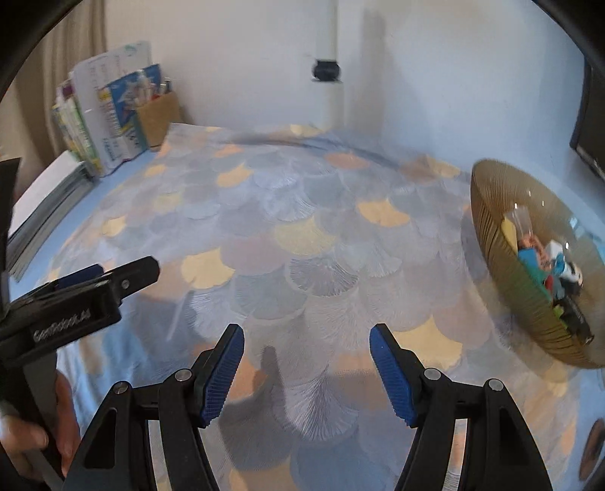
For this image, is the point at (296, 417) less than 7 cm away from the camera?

Nope

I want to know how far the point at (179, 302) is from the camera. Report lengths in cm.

The point at (179, 302) sits about 17.2 cm away.

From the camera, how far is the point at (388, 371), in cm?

Looks like 8.5 cm.

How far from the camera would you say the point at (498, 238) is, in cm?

Depth: 11.4 cm.

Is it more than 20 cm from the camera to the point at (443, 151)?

Yep

